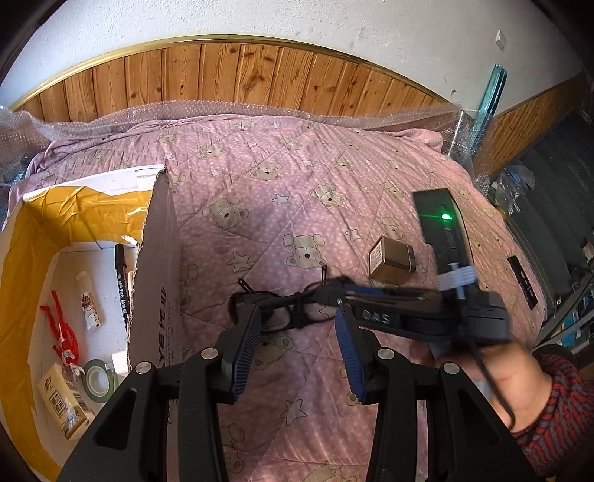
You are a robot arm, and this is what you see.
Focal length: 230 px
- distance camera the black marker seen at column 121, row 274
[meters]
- Around 0.210m.
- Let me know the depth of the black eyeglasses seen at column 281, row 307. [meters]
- Depth: 0.249m.
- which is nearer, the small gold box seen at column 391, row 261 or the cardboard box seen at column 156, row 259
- Pretty sure it's the cardboard box.
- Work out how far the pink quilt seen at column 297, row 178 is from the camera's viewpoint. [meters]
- About 0.392m.
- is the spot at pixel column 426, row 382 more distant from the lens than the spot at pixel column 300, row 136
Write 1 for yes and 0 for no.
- 0
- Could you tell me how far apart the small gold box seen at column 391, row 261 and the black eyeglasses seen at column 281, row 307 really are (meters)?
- roughly 0.147m
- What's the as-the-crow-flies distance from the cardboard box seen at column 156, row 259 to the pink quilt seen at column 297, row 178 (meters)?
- It's about 0.300m.
